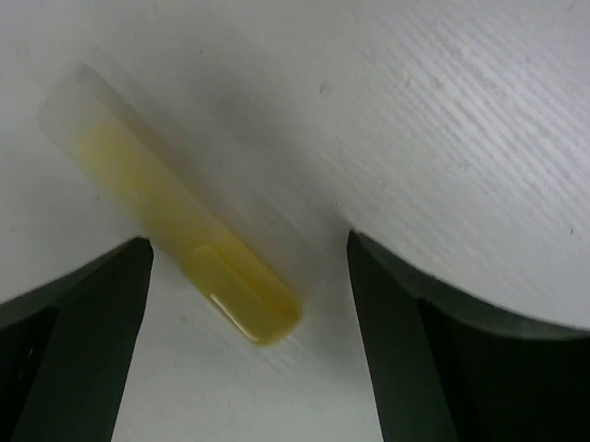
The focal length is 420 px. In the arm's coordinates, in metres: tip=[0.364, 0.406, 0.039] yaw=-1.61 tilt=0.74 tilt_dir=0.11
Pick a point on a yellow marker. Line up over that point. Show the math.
Yellow marker: at (84, 116)
Spot straight below the gripper: (251, 240)
Offset right in the image: about -0.061 m
Offset up in the image: about 0.045 m
Image right, in the arm's axes = (cos(yaw), sin(yaw)) = (cos(-1.61), sin(-1.61)) = (-0.039, -0.999)
Image up, in the arm's axes = (-sin(yaw), cos(yaw)) = (0.999, -0.039)
Move = offset right * image right + offset up * image up = -0.061 * (-0.039, -0.999) + 0.045 * (0.999, -0.039) = (0.047, 0.059) m
New position = tip + move = (0.364, 0.406) + (0.047, 0.059) = (0.411, 0.465) m
Length of the move = sqrt(0.047^2 + 0.059^2) = 0.075 m
Lined up before moving (within 0.02 m)? 0.075 >= 0.02, so no
